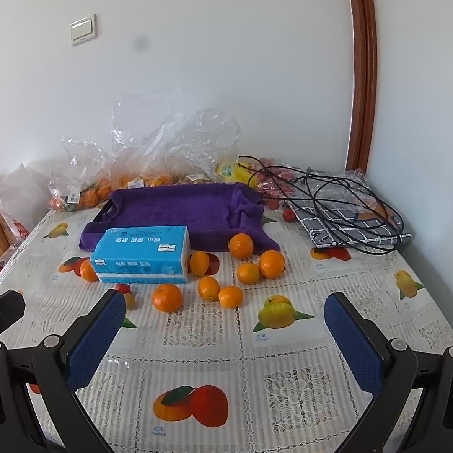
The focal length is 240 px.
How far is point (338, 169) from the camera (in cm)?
70.8
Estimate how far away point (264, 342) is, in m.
0.267
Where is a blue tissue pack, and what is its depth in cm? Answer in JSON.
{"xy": [155, 254], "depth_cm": 33.6}
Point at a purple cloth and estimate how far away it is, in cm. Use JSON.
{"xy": [215, 212], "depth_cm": 52.4}
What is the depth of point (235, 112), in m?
0.608
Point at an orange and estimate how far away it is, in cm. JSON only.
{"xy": [166, 295], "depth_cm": 30.3}
